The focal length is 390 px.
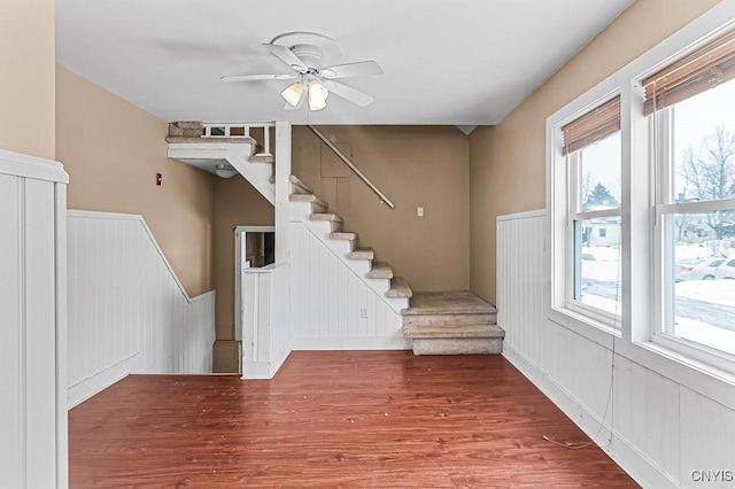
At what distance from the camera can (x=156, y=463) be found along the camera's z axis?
2.08 metres

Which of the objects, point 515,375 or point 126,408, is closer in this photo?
point 126,408

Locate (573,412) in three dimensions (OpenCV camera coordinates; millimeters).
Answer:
(1328, 1083, 2516)

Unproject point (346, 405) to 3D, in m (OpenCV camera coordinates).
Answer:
(-0.15, 1.14, 2.77)

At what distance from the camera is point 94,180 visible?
3049 millimetres

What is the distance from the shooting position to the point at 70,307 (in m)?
2.73

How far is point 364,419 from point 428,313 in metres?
1.64

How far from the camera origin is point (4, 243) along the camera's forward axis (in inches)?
38.4

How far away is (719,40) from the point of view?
154 centimetres

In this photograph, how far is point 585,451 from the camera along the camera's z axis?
7.14ft

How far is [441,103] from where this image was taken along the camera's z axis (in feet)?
11.5

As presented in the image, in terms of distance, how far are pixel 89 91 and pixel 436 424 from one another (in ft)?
11.4

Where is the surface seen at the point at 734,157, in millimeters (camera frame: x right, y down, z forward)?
(1449, -342, 1543)

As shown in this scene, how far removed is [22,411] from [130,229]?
276 centimetres

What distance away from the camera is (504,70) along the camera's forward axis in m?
2.79

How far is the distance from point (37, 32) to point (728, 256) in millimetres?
2499

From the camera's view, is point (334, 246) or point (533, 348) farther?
point (334, 246)

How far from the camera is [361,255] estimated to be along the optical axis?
13.5 feet

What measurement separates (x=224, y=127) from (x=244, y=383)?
2.69 m

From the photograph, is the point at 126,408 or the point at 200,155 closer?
the point at 126,408

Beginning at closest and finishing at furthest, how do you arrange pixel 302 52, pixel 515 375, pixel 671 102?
pixel 671 102 → pixel 302 52 → pixel 515 375

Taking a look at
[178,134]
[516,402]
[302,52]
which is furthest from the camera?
[178,134]

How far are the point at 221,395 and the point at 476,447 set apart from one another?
6.10ft
